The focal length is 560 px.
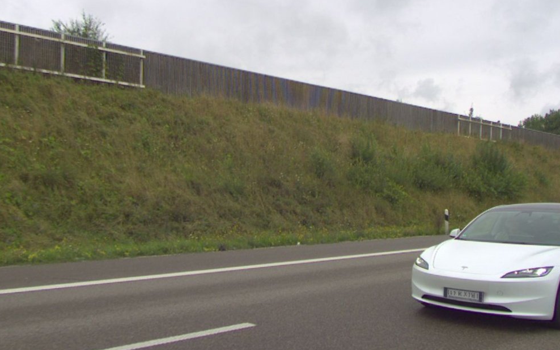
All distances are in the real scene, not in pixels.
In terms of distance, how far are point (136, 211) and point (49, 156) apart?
345 cm

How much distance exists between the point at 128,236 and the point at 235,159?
8.83 m

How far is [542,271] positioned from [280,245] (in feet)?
33.0

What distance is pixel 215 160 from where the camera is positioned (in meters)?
23.9

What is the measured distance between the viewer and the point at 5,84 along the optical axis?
21022 millimetres

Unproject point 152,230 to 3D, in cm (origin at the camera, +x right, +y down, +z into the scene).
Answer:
(-398, 167, 1720)

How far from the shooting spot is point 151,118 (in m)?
24.3

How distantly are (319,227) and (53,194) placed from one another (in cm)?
1065

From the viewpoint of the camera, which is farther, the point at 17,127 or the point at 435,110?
the point at 435,110

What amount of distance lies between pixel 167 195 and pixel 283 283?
447 inches

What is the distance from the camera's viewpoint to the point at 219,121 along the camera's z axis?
27.8 m

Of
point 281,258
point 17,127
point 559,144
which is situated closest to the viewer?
point 281,258

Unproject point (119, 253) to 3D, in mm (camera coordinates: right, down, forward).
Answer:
(-4111, 1928, 14045)

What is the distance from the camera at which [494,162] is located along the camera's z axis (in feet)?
131

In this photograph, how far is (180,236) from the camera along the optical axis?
18.0 meters

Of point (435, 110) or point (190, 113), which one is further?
point (435, 110)

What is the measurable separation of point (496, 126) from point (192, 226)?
43635mm

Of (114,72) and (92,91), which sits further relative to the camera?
(114,72)

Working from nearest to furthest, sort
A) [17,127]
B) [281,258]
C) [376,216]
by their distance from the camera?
[281,258] < [17,127] < [376,216]

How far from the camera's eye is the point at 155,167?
69.0ft

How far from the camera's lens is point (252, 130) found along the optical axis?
28455 millimetres

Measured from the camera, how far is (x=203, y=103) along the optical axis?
92.8ft

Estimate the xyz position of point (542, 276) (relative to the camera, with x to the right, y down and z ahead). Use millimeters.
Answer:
(2965, 1114, 6632)
